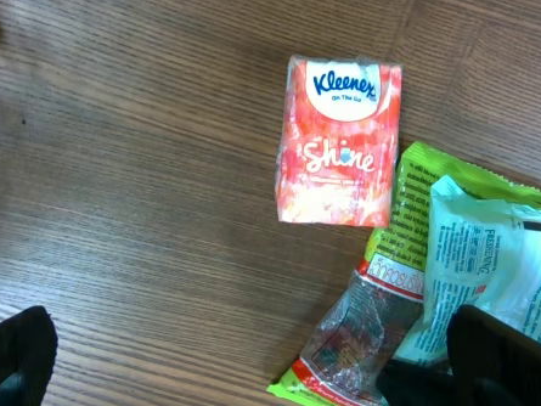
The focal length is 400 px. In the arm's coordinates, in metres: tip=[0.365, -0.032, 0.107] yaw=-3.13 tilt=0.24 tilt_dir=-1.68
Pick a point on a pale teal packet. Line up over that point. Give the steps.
Pale teal packet: at (502, 266)
Going straight down, the gripper lands at: (246, 201)
Gap right in the picture ≈ 0.122 m
Gap up in the picture ≈ -0.022 m
Picture right, in the arm's axes = (cos(yaw), sin(yaw)) = (cos(-3.13), sin(-3.13)) = (-1.000, -0.012)
Picture up, in the arm's axes = (-sin(yaw), cos(yaw)) = (0.012, -1.000)
Move = gap right × picture right + gap up × picture up = 0.122 × (-1.000, -0.012) + (-0.022) × (0.012, -1.000) = (-0.122, 0.021) m
New position = tip + move = (0.365, -0.032) + (-0.122, 0.021) = (0.243, -0.011) m
Length of the move = √((-0.122)² + 0.021²) = 0.124 m
Lined up to begin with (within 0.02 m)? 0.124 ≥ 0.02, so no
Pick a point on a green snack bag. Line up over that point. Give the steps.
Green snack bag: at (407, 206)
Going straight down, the gripper lands at: (246, 201)
Gap right in the picture ≈ 0.085 m
Gap up in the picture ≈ 0.001 m
Picture right, in the arm's axes = (cos(yaw), sin(yaw)) = (cos(-3.13), sin(-3.13)) = (-1.000, -0.012)
Picture up, in the arm's axes = (-sin(yaw), cos(yaw)) = (0.012, -1.000)
Move = gap right × picture right + gap up × picture up = 0.085 × (-1.000, -0.012) + 0.001 × (0.012, -1.000) = (-0.085, -0.002) m
New position = tip + move = (0.365, -0.032) + (-0.085, -0.002) = (0.280, -0.034) m
Length of the move = √((-0.085)² + (-0.002)²) = 0.085 m
Lined up to begin with (within 0.02 m)? 0.085 ≥ 0.02, so no
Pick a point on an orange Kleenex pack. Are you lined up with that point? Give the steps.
Orange Kleenex pack: at (342, 141)
Going straight down, the gripper lands at: (246, 201)
Gap right in the picture ≈ 0.042 m
Gap up in the picture ≈ 0.037 m
Picture right, in the arm's axes = (cos(yaw), sin(yaw)) = (cos(-3.13), sin(-3.13)) = (-1.000, -0.012)
Picture up, in the arm's axes = (-sin(yaw), cos(yaw)) = (0.012, -1.000)
Move = gap right × picture right + gap up × picture up = 0.042 × (-1.000, -0.012) + 0.037 × (0.012, -1.000) = (-0.042, -0.038) m
New position = tip + move = (0.365, -0.032) + (-0.042, -0.038) = (0.323, -0.070) m
Length of the move = √((-0.042)² + (-0.038)²) = 0.057 m
Lined up (within 0.02 m)? 0.057 ≥ 0.02, so no
